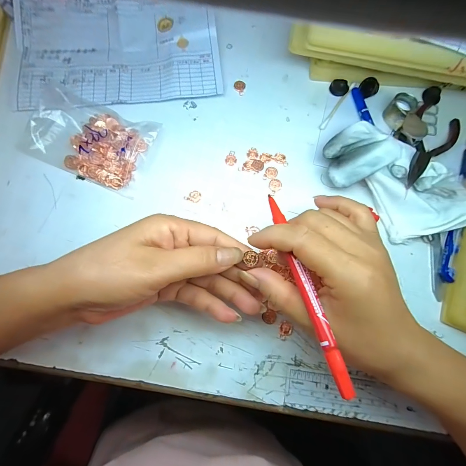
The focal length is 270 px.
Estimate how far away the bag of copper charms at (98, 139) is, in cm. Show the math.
Opposite edges: (30, 115), (149, 163)
Physical size: about 12.0 cm
Size in the image = sqrt((149 - 30)^2 + (163 - 115)^2) = 128 px
Depth = focal length * physical size / size in the image = 270 * 12.0 / 128 = 25.3 cm
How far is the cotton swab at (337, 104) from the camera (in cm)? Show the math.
Opposite edges: (350, 83), (321, 131)
Physical size: about 5.9 cm
Size in the image = sqrt((350 - 321)^2 + (131 - 83)^2) = 56 px
Depth = focal length * physical size / size in the image = 270 * 5.9 / 56 = 28.4 cm
